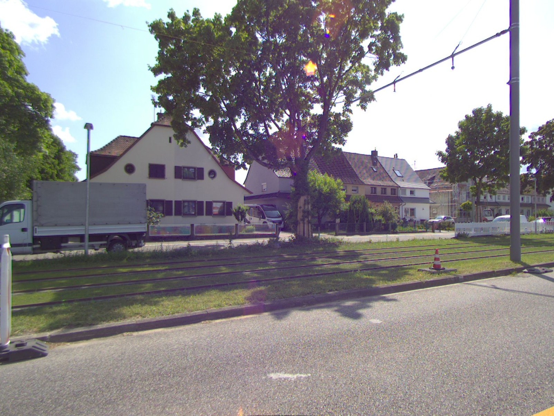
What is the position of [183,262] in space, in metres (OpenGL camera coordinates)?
(-3.02, -1.70, -11.09)

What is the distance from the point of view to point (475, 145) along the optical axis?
2585 centimetres

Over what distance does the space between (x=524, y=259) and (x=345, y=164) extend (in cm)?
3596

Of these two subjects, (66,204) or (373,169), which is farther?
(373,169)

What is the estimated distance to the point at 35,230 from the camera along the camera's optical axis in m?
12.2

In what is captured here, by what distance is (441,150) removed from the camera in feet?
90.4

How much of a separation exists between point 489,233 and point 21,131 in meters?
28.4

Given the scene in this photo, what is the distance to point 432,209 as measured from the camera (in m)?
55.7

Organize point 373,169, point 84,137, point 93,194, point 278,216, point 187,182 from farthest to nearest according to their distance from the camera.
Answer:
point 373,169
point 278,216
point 187,182
point 93,194
point 84,137

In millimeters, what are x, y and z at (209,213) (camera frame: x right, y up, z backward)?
(-5860, -414, -29696)

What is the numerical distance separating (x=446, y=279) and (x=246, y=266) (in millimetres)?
5491

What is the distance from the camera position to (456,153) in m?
26.2

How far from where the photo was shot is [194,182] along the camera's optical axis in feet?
95.5

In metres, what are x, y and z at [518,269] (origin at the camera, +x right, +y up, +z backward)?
(6.97, -1.71, -9.66)

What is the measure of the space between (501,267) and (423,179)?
170ft

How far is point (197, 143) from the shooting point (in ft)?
96.0

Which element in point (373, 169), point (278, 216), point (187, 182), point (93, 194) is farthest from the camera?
point (373, 169)

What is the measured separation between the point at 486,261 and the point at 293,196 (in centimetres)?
1002

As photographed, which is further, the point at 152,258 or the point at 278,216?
the point at 278,216

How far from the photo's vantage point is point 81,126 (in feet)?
40.7

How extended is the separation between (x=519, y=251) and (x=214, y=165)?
23067 millimetres

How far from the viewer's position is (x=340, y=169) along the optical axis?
4448cm
